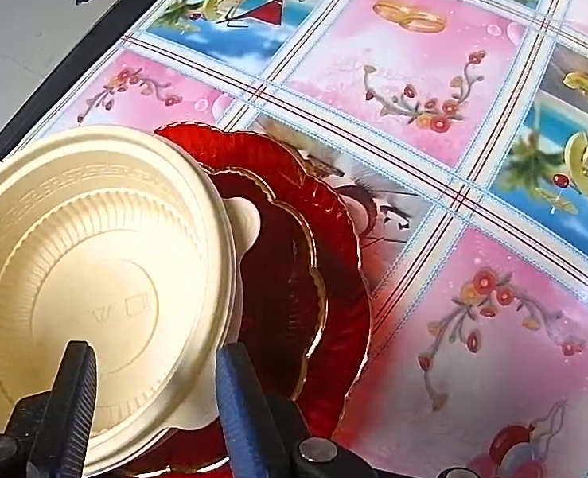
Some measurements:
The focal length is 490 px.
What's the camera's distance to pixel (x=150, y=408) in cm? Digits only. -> 14.3
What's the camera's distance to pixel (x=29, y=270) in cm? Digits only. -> 20.3
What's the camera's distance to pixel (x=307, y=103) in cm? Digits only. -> 29.6
